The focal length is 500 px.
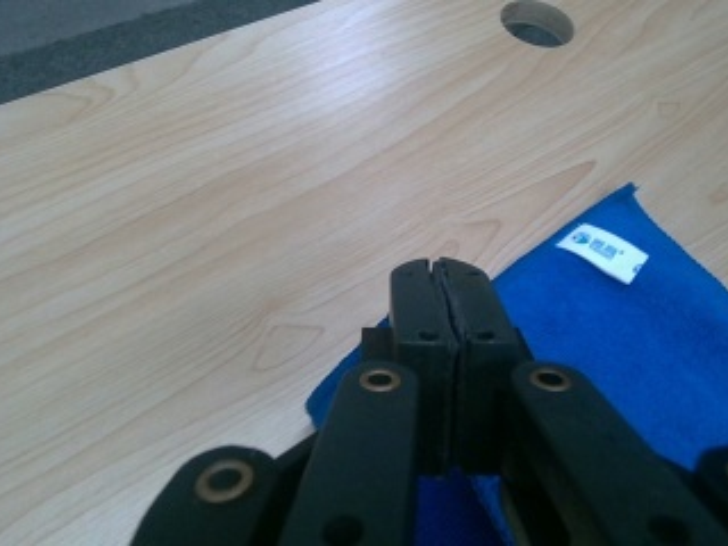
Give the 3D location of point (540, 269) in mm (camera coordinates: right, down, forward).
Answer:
(79, -2, 219)

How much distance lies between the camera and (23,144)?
237 millimetres

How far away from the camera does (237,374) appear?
18.9 centimetres

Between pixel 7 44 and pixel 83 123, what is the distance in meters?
1.15

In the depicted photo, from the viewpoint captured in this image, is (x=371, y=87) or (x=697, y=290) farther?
(x=371, y=87)

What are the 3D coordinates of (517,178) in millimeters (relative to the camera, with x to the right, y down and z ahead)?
(78, -48, 248)

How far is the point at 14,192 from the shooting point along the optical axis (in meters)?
0.22

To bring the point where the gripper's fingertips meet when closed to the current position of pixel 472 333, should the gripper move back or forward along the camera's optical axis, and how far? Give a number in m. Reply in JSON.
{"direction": "back", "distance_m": 0.029}

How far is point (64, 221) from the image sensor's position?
0.22 metres

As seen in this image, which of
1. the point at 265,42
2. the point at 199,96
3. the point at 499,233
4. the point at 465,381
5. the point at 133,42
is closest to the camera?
the point at 465,381

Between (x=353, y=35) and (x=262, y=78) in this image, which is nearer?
(x=262, y=78)

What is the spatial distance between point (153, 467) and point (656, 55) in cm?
36.0

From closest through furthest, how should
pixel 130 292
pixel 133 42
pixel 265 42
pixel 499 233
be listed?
1. pixel 130 292
2. pixel 499 233
3. pixel 265 42
4. pixel 133 42

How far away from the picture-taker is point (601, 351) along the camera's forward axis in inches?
7.94

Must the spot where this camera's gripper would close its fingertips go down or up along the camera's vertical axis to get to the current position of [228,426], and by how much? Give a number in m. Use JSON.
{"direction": "down", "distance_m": 0.048}

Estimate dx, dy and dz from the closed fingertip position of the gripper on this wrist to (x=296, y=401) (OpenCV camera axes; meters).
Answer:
(-0.039, 0.041, 0.072)

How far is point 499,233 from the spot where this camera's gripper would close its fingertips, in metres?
0.13

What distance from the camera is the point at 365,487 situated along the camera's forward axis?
0.176ft

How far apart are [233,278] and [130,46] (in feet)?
3.76

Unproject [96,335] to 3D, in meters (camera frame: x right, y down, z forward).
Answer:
(-0.103, 0.024, 0.193)

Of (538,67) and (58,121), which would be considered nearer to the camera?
(58,121)

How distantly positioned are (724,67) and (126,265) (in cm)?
37.1

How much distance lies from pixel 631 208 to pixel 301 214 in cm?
16.2

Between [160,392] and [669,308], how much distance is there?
0.21 meters

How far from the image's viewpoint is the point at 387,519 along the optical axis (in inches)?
1.94

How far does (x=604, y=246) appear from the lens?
0.732 ft

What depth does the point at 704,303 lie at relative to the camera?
0.21m
